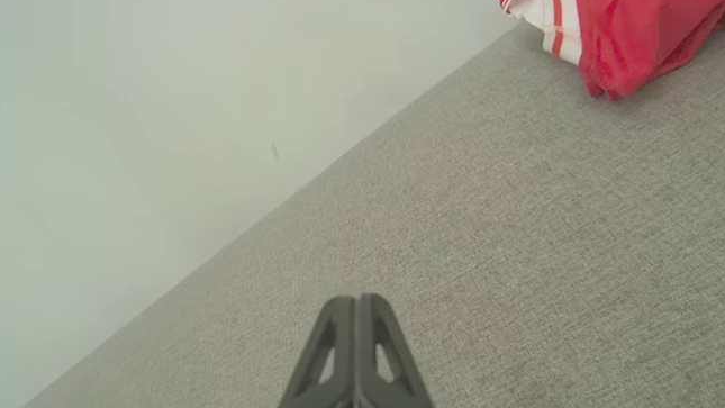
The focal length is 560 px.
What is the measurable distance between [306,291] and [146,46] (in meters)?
0.400

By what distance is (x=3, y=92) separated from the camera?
616 mm

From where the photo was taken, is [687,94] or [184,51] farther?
[184,51]

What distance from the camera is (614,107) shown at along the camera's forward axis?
0.269 metres

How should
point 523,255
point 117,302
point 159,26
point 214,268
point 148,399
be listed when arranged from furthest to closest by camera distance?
point 117,302, point 159,26, point 214,268, point 148,399, point 523,255

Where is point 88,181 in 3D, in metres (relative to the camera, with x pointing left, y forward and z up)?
(0.317, 0.659, 0.025)

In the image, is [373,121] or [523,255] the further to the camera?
[373,121]

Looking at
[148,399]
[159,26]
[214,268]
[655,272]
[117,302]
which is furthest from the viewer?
[117,302]

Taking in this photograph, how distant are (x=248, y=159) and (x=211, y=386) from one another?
1.256ft

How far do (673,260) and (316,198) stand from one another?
0.932ft

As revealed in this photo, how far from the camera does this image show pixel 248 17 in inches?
23.65

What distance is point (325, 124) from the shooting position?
2.124 feet

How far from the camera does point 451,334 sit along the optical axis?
225mm

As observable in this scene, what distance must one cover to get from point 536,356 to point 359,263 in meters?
0.133

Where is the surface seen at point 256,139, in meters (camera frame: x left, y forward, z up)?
(0.119, 0.651, 0.071)

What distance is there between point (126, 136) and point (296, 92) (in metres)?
0.196

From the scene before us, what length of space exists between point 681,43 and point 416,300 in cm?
16.4

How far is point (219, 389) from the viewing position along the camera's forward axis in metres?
0.303

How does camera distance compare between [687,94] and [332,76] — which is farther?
[332,76]

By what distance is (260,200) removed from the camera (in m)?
0.680

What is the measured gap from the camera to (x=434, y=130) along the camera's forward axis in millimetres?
383

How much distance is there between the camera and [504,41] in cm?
43.1

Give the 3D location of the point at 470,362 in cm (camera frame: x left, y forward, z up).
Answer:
(-4.2, 20.8, -6.1)
